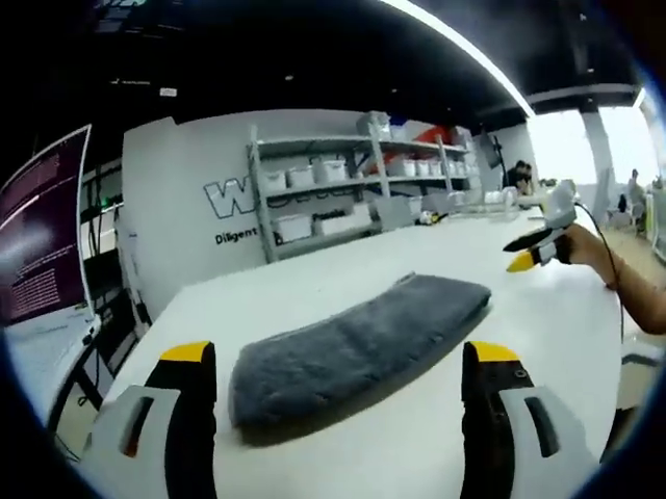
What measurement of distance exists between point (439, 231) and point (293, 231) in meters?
1.729

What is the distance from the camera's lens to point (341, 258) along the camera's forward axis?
87.2 centimetres

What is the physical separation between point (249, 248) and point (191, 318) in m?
2.219

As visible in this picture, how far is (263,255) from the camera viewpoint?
8.687ft

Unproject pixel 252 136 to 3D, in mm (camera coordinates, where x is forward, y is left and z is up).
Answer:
(1911, 859, 1128)

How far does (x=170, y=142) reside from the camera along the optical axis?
1921 mm

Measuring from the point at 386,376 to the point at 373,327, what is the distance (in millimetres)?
87

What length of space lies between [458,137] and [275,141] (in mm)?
4389

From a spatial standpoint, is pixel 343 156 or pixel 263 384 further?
pixel 343 156

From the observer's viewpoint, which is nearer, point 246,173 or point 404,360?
point 404,360

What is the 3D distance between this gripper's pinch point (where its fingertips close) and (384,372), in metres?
0.110

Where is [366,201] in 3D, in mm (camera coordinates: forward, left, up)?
(3275, -443, 714)

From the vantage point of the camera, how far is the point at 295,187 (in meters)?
2.248

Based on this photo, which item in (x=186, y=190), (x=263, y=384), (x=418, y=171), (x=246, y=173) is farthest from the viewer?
(x=418, y=171)

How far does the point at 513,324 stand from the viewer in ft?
0.695

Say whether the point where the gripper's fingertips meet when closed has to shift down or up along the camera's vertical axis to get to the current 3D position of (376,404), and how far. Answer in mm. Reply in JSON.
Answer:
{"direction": "down", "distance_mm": 98}

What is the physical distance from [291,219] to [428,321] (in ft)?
7.469

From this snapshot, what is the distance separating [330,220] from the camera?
258.1cm

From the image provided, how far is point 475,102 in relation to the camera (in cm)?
315.0

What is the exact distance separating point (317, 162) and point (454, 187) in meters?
3.084

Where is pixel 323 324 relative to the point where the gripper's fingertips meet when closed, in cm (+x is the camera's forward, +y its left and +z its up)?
(18.7, 1.8, -6.2)

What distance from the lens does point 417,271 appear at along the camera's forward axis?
1.720 ft

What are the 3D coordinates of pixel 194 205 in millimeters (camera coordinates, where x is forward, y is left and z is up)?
(2191, 1701, 511)

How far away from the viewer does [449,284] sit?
324mm

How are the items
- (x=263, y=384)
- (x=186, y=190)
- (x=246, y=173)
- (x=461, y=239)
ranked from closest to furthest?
1. (x=263, y=384)
2. (x=461, y=239)
3. (x=186, y=190)
4. (x=246, y=173)

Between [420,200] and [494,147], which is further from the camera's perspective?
[420,200]

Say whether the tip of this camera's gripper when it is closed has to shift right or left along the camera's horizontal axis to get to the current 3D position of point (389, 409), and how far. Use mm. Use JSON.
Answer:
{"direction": "right", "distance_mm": 50}
